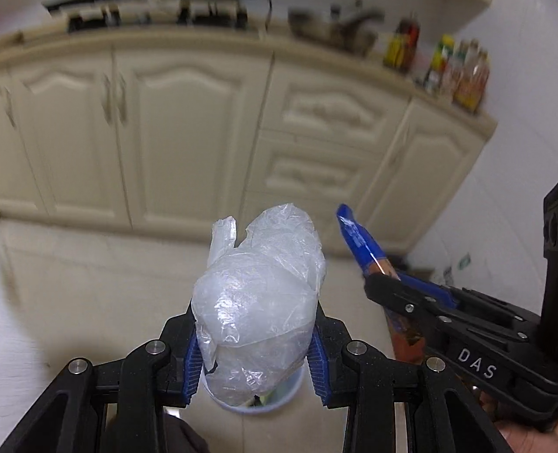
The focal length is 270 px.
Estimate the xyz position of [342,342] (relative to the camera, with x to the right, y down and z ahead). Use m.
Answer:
(0.022, 0.039, 0.085)

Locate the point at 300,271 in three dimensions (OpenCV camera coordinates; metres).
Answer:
(0.008, 0.017, 0.106)

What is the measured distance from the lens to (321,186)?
93.9 centimetres

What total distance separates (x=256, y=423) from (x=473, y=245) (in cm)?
98.1

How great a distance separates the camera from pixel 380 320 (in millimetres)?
1033

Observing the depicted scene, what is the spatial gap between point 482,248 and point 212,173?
3.366ft

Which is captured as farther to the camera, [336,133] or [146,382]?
[336,133]

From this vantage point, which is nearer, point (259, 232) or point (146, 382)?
point (146, 382)

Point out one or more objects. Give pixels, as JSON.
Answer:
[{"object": "wrapper", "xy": [362, 245]}, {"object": "pale blue trash bin", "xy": [283, 396]}, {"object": "crumpled clear plastic bag", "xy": [259, 302]}]

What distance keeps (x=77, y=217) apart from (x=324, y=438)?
130.1cm

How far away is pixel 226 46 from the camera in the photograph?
1.994ft

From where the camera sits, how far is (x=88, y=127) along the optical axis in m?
0.723

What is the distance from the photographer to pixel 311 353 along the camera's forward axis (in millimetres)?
93

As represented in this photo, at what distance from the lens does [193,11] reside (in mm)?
635

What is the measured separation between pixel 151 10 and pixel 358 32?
2.326 feet

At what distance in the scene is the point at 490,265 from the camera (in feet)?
2.578

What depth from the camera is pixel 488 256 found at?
0.797m

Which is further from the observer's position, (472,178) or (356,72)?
(472,178)
